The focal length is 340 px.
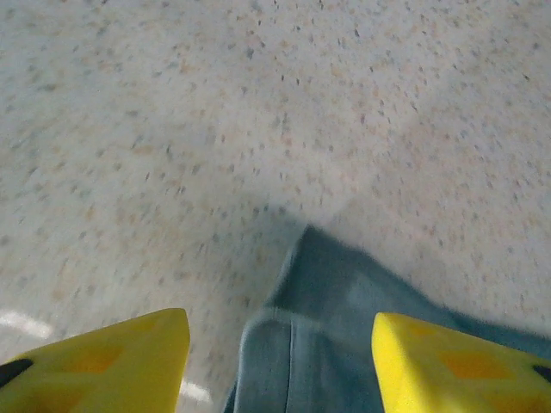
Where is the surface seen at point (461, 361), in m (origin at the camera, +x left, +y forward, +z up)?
(-0.039, 0.070, -0.033)

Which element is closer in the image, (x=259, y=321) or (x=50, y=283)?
(x=50, y=283)

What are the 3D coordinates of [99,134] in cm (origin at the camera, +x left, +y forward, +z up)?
(6.9, 13.1, 2.8)

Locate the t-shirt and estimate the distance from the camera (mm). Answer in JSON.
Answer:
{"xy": [345, 335], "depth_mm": 168}

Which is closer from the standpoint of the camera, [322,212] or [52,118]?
[52,118]

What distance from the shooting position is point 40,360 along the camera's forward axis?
0.065 meters

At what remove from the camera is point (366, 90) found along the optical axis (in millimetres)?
158

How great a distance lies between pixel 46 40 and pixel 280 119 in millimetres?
93

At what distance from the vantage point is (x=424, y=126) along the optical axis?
0.169m

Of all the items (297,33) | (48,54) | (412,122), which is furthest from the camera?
(412,122)

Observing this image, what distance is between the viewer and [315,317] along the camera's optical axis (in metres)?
0.165

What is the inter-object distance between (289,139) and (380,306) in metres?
0.098

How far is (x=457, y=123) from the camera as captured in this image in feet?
0.571

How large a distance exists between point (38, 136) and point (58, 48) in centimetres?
3.4

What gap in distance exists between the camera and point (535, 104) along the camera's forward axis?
0.610ft

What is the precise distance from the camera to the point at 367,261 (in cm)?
17.3

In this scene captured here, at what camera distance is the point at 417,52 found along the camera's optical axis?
16.1 centimetres
